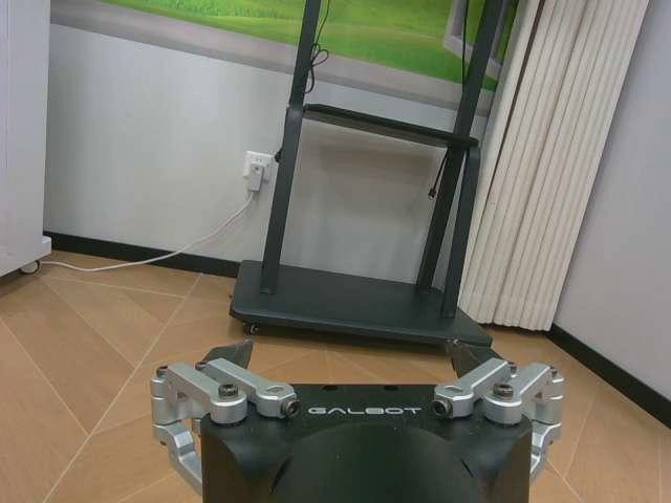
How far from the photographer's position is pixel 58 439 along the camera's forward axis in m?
0.590

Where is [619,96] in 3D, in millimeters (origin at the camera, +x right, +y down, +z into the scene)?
(884, -485, 1246)

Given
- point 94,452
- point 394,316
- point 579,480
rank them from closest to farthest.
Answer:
1. point 94,452
2. point 579,480
3. point 394,316

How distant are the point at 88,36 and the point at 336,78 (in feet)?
2.433

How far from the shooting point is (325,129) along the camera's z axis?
132.9 cm

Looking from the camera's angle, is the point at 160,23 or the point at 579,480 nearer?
the point at 579,480

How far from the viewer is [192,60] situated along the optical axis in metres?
1.241

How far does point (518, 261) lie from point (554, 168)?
12.32 inches

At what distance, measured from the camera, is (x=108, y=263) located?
1306 millimetres

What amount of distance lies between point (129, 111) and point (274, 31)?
509 mm

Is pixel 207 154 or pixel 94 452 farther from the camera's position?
pixel 207 154

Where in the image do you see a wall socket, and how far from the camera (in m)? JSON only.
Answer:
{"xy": [254, 166], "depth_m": 1.313}

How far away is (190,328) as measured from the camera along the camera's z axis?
100.3 cm

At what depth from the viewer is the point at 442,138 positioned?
43.59 inches

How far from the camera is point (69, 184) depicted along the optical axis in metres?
1.297

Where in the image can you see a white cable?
[156,259]

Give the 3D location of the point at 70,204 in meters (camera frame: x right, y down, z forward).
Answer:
(-0.839, -0.161, 1.312)

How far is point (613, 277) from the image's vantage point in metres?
1.225

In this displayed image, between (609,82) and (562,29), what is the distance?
22.0cm
